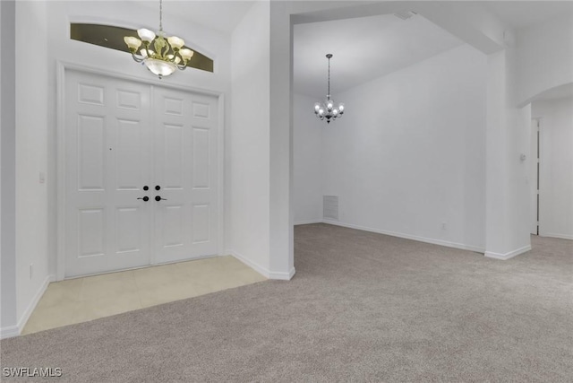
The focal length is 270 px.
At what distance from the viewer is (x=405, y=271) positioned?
3434mm

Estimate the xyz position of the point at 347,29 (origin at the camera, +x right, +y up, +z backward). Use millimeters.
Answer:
(934, 2469, -4121)

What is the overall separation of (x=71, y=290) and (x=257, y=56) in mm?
3367

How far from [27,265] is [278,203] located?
2335mm

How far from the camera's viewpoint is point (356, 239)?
535 cm

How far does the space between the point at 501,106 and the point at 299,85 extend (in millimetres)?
4124

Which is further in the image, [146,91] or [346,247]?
[346,247]

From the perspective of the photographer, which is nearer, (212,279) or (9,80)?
(9,80)

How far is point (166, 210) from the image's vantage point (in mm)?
3770

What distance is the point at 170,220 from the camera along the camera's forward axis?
3.80 meters

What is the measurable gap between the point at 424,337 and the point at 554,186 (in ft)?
20.3

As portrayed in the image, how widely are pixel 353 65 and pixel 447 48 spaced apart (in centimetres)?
164

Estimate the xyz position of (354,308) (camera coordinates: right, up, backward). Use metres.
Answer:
(0.60, -1.04, -2.41)

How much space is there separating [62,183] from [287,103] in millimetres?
2728

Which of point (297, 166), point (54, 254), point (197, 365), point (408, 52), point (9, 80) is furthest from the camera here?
point (297, 166)

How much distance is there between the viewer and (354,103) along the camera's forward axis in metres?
6.77

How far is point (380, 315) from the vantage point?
2.28 m

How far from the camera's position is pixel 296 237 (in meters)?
5.62

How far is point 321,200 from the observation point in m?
7.75

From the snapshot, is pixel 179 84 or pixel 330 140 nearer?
pixel 179 84

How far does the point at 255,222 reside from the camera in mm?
3521

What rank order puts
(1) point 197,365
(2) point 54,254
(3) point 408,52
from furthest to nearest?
(3) point 408,52 → (2) point 54,254 → (1) point 197,365

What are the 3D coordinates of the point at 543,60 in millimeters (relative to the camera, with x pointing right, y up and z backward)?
(3721, 1890, -3910)
